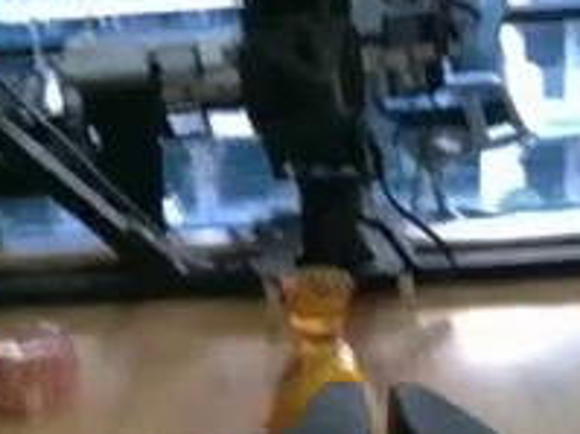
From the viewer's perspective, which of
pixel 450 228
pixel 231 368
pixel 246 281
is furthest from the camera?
pixel 450 228

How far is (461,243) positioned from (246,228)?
200 millimetres

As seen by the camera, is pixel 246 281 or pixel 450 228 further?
pixel 450 228

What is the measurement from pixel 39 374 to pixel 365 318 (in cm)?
24.5

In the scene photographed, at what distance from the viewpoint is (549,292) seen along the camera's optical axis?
0.73 m

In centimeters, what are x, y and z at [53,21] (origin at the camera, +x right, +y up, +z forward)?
(-85.7, 70.7, 347.5)

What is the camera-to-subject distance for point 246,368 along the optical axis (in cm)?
62.5

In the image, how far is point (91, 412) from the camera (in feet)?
1.89

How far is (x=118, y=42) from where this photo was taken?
1459 mm

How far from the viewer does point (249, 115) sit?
0.57 meters

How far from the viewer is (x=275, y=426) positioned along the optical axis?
52.6cm

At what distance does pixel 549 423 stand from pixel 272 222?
1.353 ft

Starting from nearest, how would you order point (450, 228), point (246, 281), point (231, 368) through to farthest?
point (231, 368)
point (246, 281)
point (450, 228)

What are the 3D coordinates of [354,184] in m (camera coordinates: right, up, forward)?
(0.051, 0.024, 0.741)

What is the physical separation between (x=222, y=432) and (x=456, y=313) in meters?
0.24

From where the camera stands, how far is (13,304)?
0.78m

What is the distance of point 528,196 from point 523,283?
2.84m

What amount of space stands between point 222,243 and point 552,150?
111.27 inches

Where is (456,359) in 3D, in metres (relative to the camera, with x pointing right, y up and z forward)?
(0.109, -0.094, 0.618)

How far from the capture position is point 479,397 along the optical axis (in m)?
0.56

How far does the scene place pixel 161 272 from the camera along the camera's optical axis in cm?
76.6
